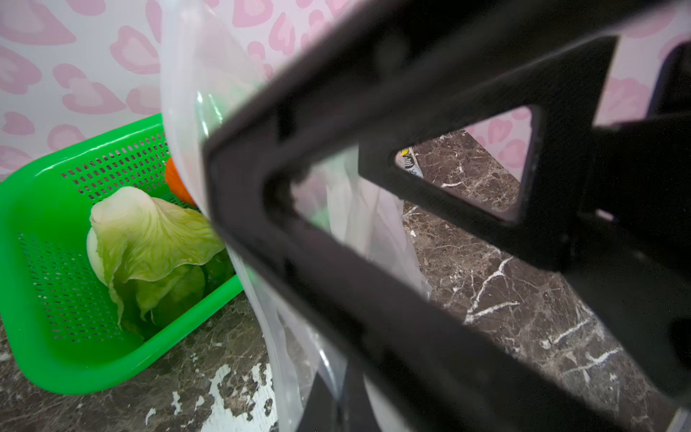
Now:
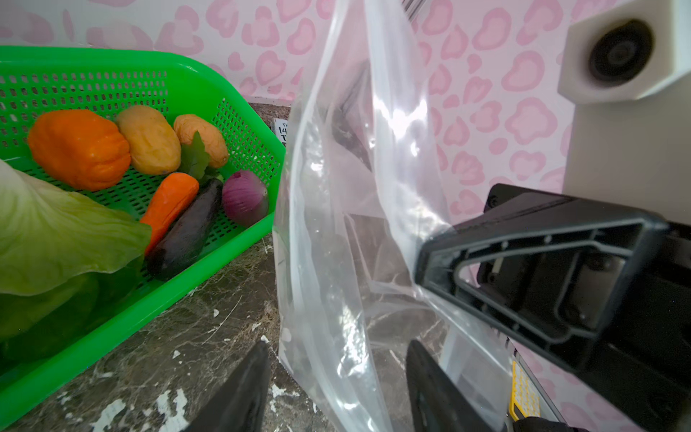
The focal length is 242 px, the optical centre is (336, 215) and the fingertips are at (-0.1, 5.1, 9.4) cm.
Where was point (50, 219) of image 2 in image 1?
[168, 228]
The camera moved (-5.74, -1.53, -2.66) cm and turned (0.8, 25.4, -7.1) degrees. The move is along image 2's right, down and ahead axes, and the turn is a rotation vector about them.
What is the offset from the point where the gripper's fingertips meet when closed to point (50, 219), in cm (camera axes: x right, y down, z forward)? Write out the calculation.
Match in image 1: (168, 228)
Lens distortion: small
With the camera's turn undone = (168, 228) rotated by (-0.8, -25.4, 7.1) degrees = (-87, 197)
Disparity in x = -87 - 50 = -137 px
Pixels from centre = -87 - 336 = -423 px
Depth = (focal length × move right - pixels from centre × move ahead) / disparity = (242 × (-5.74) - (-423) × (-2.66)) / (-137) = (-1389.08 - 1125.18) / (-137) = -2514.26 / (-137) = 18.4 cm
Right of the camera ≈ -21.9 cm
Down from the camera ≈ 0.2 cm
Offset = (right, down, depth) - fingertips = (-21.9, 0.2, 18.4) - (-0.1, 5.1, 9.4) = (-21.8, -4.9, 9.0) cm
If I closed now, would that point be between the fingertips? no
